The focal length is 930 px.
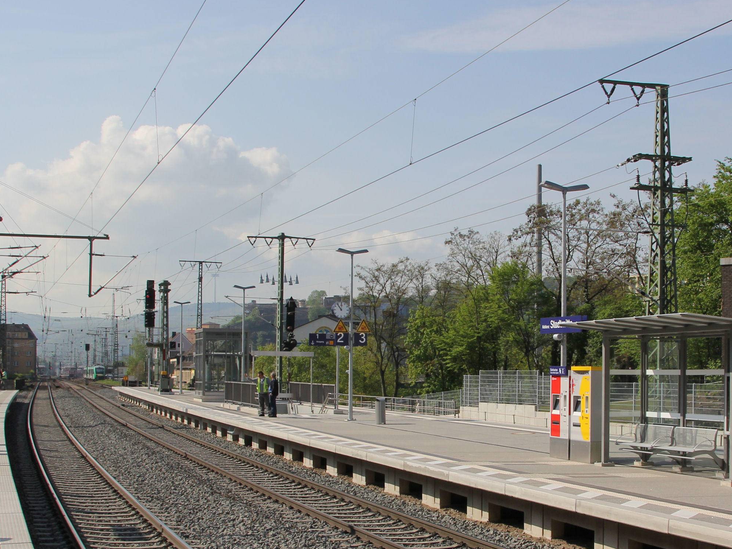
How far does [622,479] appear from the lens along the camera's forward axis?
13.2 m

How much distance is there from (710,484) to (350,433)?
12.7 m

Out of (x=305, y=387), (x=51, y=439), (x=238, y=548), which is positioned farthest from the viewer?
(x=305, y=387)

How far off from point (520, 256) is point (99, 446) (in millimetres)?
34063

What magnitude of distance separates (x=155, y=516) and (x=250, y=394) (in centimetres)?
2522

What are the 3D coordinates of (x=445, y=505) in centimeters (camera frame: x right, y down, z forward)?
(130, 380, 1492)

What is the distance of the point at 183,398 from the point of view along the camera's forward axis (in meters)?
54.1

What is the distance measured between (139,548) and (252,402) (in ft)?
89.7

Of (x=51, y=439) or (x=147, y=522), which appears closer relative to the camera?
(x=147, y=522)

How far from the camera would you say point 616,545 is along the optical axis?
34.9 ft

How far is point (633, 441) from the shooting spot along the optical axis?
1614 centimetres

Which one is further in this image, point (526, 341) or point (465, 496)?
point (526, 341)

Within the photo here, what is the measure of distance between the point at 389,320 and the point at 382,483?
51999 mm

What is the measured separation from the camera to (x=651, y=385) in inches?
919

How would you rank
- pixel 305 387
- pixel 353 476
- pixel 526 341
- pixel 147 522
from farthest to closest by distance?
pixel 526 341
pixel 305 387
pixel 353 476
pixel 147 522

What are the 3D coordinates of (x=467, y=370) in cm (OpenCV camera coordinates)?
(608, 578, 5502)

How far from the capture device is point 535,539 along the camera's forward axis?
12016 millimetres

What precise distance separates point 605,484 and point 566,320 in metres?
7.21

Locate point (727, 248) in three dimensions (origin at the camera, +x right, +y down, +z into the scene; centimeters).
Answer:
(2039, -146, 5145)

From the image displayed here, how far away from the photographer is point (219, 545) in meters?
11.3

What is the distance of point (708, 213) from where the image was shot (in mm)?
54753

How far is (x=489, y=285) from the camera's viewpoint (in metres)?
56.1

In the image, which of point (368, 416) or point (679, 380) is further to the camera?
point (368, 416)
